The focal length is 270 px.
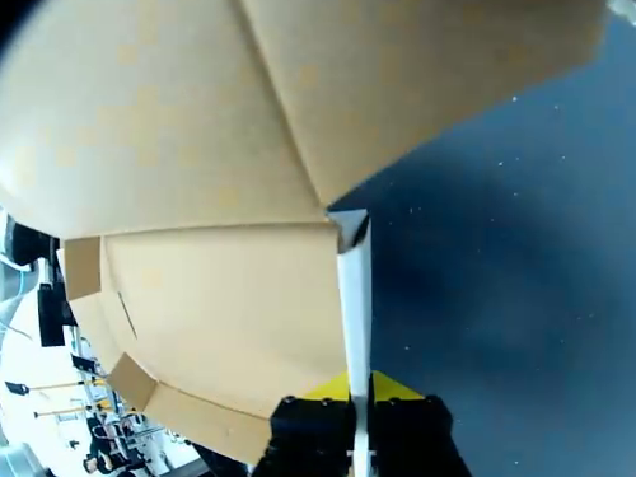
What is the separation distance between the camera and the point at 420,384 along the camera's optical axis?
16.7 centimetres

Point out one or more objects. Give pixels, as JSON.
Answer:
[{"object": "lid", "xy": [291, 70]}]

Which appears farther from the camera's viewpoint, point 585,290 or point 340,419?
point 585,290

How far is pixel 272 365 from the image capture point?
0.423 ft

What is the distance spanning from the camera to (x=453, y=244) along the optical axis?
17.4 cm

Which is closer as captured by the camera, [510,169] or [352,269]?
[352,269]

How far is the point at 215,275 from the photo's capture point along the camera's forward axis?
11.4 centimetres

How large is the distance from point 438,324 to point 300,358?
107mm

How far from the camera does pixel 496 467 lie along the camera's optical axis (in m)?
0.116

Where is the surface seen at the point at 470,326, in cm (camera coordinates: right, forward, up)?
(10.5, 15.7, -6.0)

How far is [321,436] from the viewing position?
0.190ft

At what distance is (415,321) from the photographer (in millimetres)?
179

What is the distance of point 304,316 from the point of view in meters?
0.110

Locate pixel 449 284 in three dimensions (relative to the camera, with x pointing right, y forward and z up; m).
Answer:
(0.093, 0.171, -0.031)

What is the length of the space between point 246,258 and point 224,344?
0.059 metres

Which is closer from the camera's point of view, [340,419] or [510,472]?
[340,419]

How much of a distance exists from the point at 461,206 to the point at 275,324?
5.93 inches

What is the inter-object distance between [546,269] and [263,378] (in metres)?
0.199
